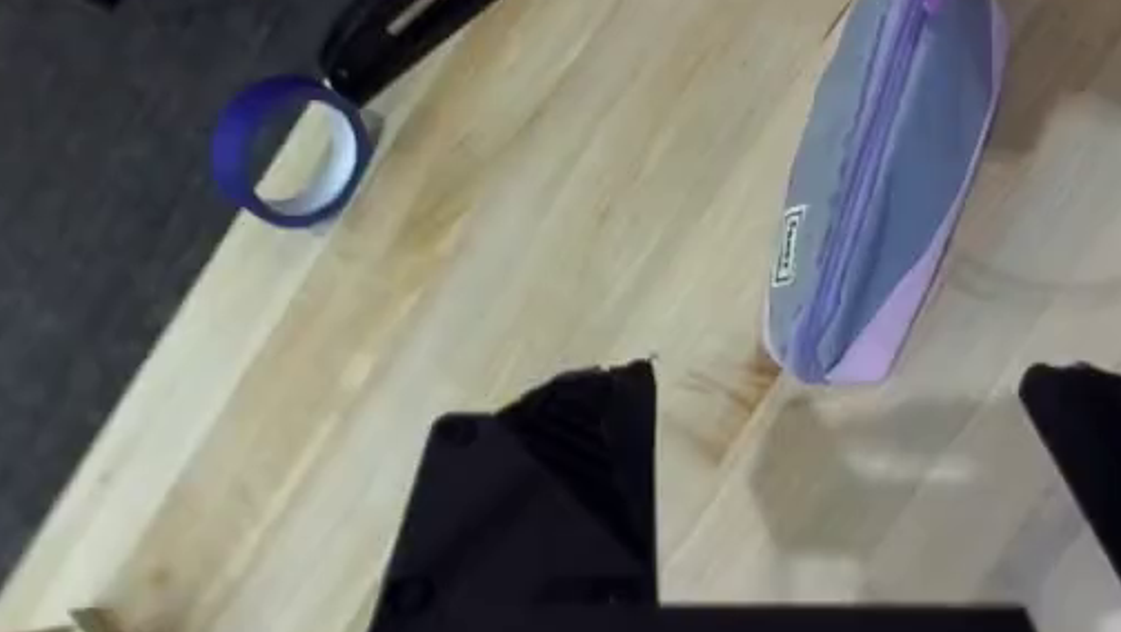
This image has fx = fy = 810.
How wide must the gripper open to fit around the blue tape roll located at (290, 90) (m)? 0.095 meters.
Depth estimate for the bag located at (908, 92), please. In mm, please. 348 millimeters.
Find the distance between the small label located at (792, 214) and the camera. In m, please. 0.395 meters.
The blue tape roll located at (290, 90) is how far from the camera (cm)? 49.9 centimeters.
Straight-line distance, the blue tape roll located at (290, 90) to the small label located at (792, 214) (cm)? 32.3 centimeters.
